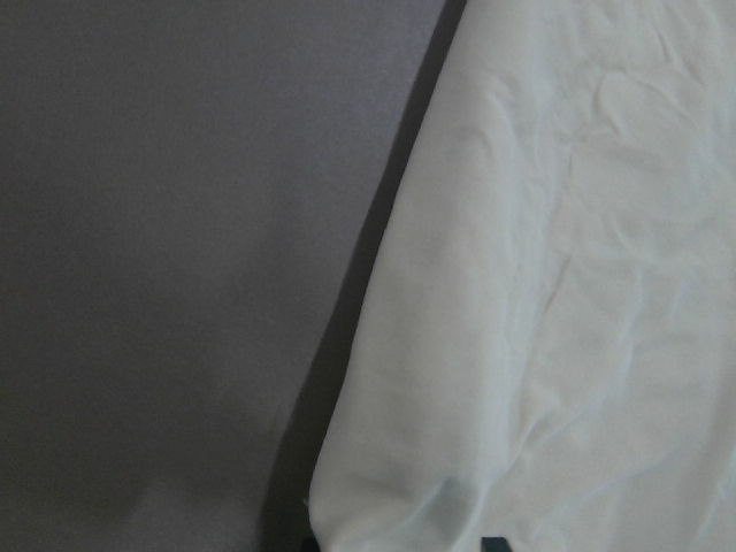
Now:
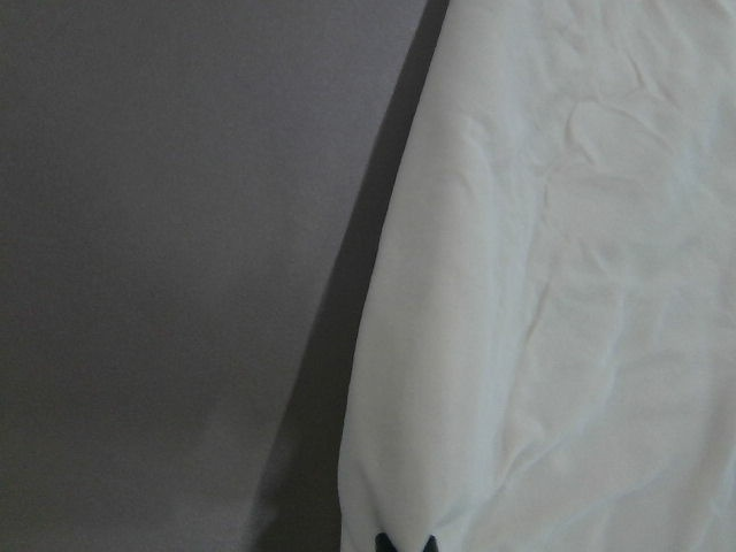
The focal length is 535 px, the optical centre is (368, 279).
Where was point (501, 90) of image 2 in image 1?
[533, 51]
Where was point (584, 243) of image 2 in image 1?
[607, 215]
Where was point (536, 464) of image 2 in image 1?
[552, 436]
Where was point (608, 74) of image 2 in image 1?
[636, 45]
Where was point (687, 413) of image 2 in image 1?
[698, 395]
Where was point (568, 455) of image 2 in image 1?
[584, 430]
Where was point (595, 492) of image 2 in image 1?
[608, 469]
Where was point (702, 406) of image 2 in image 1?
[712, 388]
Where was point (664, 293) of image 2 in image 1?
[681, 272]
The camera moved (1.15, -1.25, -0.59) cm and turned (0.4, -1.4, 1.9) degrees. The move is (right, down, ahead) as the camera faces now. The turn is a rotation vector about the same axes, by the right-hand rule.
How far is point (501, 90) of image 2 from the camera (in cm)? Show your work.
Same point in image 1: (533, 51)
Lens distortion: small
Without the rotation = (533, 51) rotated by (-0.4, 1.4, -1.9) degrees = (539, 48)
Parallax in y = 48 - 90 = -42 px
Pixels from centre = 48 - 279 = -231 px
Depth = (focal length * move down - pixels from centre * move ahead) / parallax = (535 * (-1.25) - (-231) * (-0.59)) / (-42) = (-668.75 - 136.29) / (-42) = -805.04 / (-42) = 19.2 cm
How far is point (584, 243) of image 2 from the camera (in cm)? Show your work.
Same point in image 1: (607, 215)
Lens distortion: small
Without the rotation = (607, 215) rotated by (-0.4, 1.4, -1.9) degrees = (620, 210)
Parallax in x = 620 - 584 = 36 px
Pixels from centre = 620 - 368 = 252 px
Depth = (focal length * move right - pixels from centre * move ahead) / parallax = (535 * 1.15 - 252 * (-0.59)) / 36 = (615.25 - (-148.68)) / 36 = 763.93 / 36 = 21.2 cm
